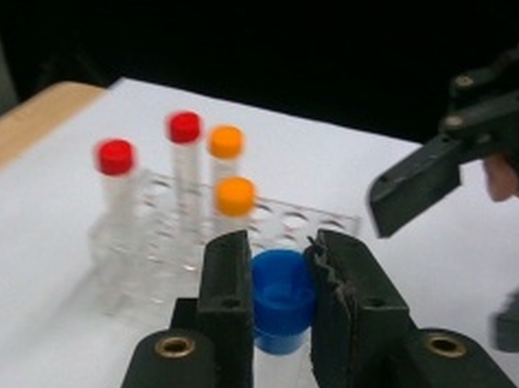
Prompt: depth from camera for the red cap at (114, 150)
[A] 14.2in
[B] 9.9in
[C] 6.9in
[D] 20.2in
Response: B

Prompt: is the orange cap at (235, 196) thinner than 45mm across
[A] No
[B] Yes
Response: B

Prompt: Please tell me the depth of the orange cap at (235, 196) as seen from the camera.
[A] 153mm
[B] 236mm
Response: B

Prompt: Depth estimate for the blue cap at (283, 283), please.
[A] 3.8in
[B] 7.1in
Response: A

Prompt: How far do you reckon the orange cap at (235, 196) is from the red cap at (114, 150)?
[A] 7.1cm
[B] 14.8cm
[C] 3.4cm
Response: A

